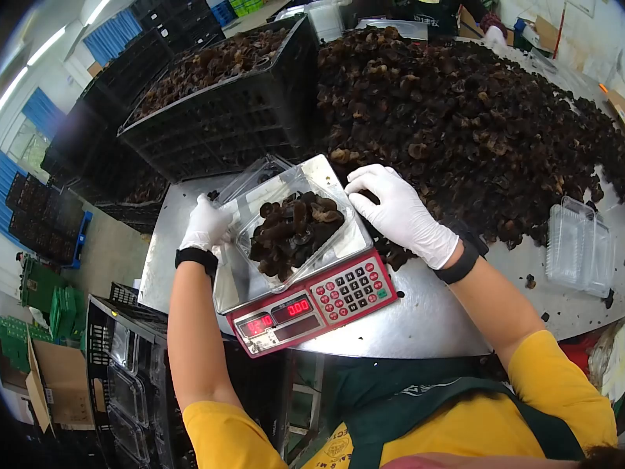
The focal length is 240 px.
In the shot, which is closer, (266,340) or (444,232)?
(444,232)

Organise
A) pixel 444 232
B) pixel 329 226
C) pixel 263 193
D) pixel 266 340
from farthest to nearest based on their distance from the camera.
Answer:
pixel 263 193
pixel 266 340
pixel 329 226
pixel 444 232

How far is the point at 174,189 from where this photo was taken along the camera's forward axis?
2.451 feet

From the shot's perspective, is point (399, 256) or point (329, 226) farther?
point (399, 256)

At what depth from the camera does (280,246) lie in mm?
344

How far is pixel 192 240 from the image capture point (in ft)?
1.031

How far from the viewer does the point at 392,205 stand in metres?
0.270

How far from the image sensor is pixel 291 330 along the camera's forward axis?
0.403 metres

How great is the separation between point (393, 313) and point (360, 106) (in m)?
0.438

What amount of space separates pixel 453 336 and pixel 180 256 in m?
0.471

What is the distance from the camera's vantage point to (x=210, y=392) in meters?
0.226

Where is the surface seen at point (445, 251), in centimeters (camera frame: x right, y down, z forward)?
(15.3, 2.0, 24.7)

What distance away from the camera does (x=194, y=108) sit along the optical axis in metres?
0.437

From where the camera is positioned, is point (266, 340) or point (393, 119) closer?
point (266, 340)

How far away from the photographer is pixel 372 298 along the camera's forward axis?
385 millimetres

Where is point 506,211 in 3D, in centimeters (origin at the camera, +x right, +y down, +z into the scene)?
(39.9, -4.5, 37.6)

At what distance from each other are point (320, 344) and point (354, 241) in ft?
0.717

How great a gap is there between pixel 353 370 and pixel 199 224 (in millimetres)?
409

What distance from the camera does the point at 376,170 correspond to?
12.16 inches

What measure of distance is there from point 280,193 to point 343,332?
288mm

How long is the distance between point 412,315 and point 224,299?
342 mm

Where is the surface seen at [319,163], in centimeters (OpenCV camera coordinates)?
(1.3, -13.7, 45.2)

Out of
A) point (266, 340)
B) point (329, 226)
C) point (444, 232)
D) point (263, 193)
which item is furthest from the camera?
point (263, 193)
